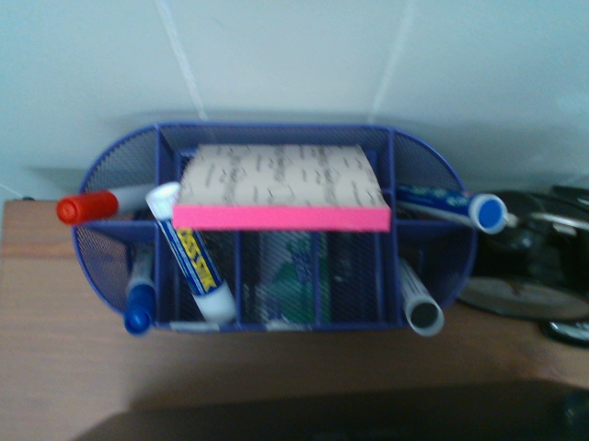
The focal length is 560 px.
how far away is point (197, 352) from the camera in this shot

404 mm.

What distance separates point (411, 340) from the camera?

413 mm.

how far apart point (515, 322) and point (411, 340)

80 mm.

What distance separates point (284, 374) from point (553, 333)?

201 mm.

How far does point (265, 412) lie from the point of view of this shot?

379 mm.

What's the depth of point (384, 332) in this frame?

413 mm.

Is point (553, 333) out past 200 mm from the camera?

Yes.

